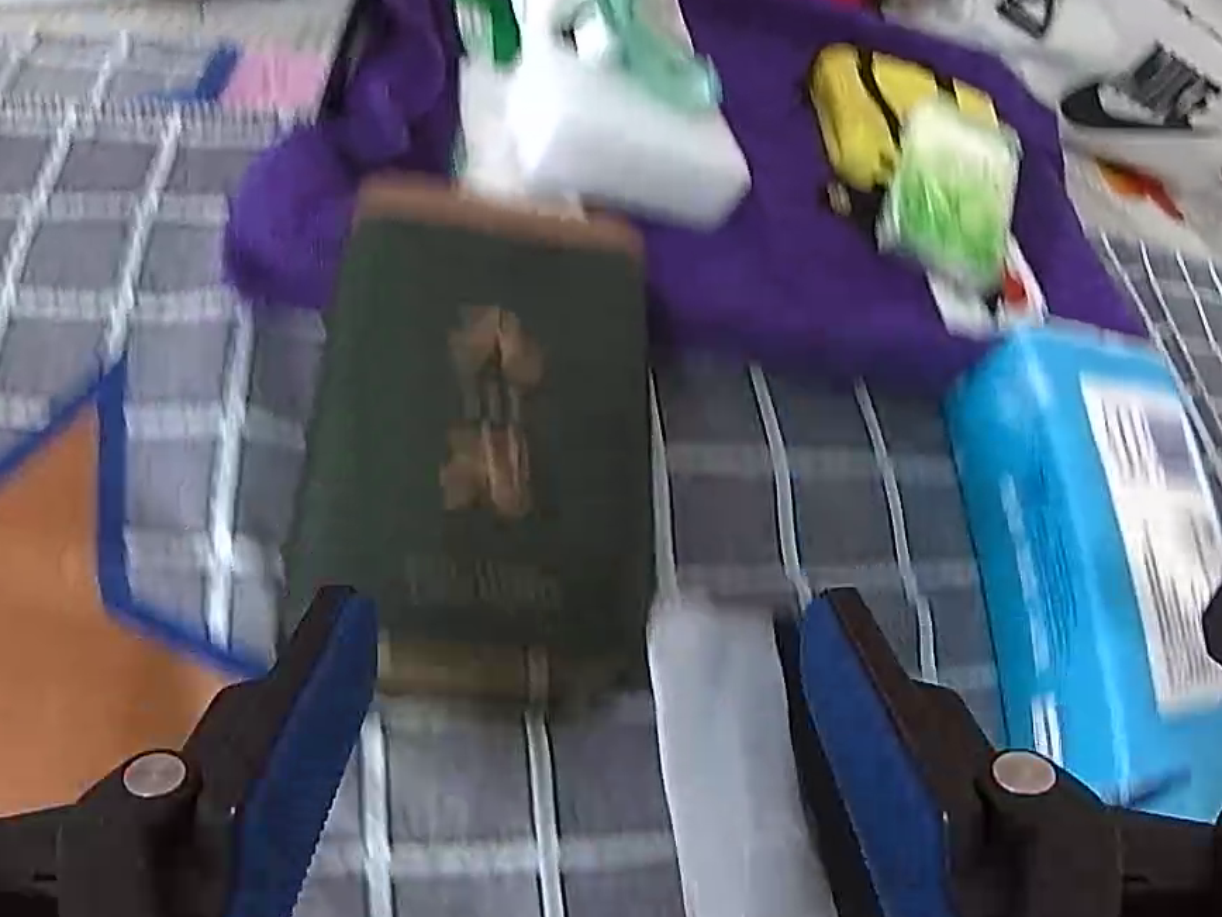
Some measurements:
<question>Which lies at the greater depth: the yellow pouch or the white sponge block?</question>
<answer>yellow pouch</answer>
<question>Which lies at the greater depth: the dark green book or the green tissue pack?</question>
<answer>green tissue pack</answer>
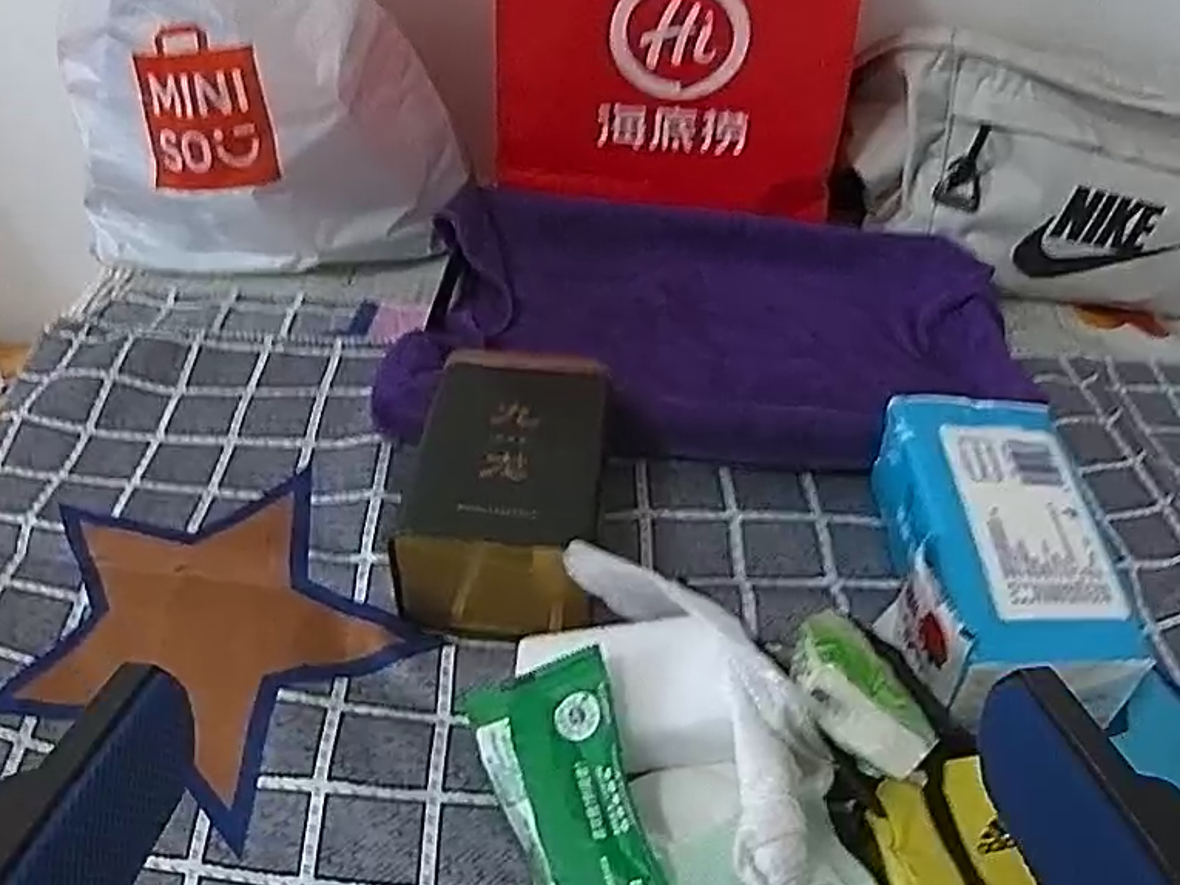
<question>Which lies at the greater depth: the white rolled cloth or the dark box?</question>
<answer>dark box</answer>
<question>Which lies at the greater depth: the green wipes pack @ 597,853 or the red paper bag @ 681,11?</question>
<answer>red paper bag</answer>
